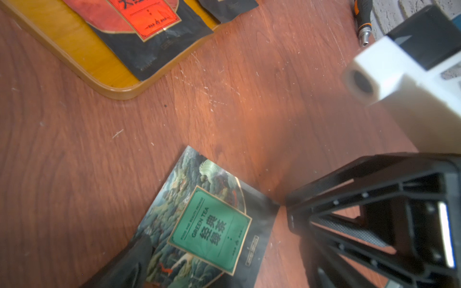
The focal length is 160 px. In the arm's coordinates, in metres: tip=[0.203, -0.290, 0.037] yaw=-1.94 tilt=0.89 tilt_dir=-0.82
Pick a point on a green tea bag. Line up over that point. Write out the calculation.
Green tea bag: at (209, 224)
Going straight down, the gripper lands at: (209, 232)
Gap right in the image ≈ 0.000 m
Gap up in the image ≈ 0.005 m
Image right, in the arm's axes = (cos(yaw), sin(yaw)) = (cos(-1.94), sin(-1.94)) = (-0.361, -0.933)
Image up, in the arm's axes = (-sin(yaw), cos(yaw)) = (0.933, -0.361)
Move = gap right · image right + gap up · image up = 0.000 · (-0.361, -0.933) + 0.005 · (0.933, -0.361) = (0.005, -0.002) m
Target = tip + move = (0.203, -0.290) + (0.005, -0.002) = (0.208, -0.292) m
Length of the move = √(0.005² + (-0.002)²) = 0.005 m
Lined up before moving (within 0.02 m)? 0.005 < 0.02, so yes
